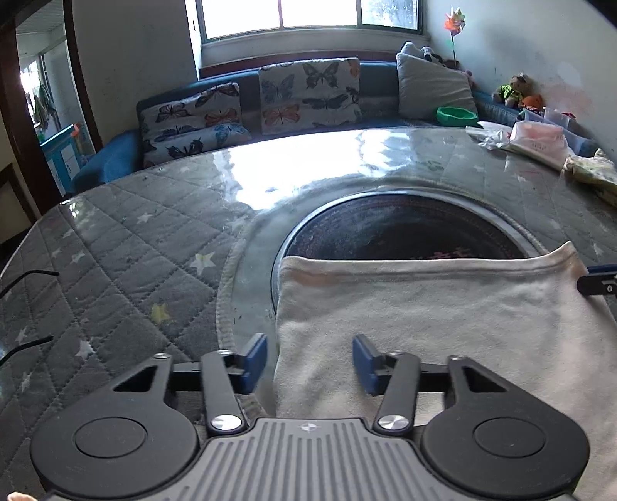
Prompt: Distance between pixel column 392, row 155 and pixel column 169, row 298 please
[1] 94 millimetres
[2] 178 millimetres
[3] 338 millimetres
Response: 3

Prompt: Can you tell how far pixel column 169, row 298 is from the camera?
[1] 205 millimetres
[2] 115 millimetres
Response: 1

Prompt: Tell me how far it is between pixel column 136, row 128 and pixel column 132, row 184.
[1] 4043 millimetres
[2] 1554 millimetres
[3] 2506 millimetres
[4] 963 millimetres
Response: 2

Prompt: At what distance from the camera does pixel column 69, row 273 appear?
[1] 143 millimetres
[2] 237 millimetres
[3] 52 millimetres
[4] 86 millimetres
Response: 2

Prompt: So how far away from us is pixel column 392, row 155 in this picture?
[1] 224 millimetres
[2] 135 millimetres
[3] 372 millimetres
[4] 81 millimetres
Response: 3

